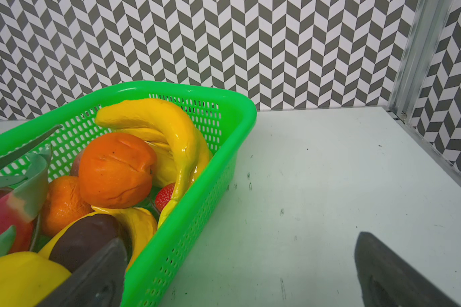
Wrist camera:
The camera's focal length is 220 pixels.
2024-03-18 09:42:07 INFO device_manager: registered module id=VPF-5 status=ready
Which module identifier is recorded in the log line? The identifier is VPF-5.
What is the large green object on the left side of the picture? It is a plastic basket with perforated sides.
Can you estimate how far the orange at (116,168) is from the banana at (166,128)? ~2.4 in.
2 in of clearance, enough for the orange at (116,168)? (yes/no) No.
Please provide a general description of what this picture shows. The picture shows a green plastic basket of assorted fruit, possibly artificial, on a white surface in front of a wall with a black, grey and white geometric pattern, with dark gripper fingers visible at the lower edge.
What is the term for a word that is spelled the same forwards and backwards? Such a word is called a palindrome.
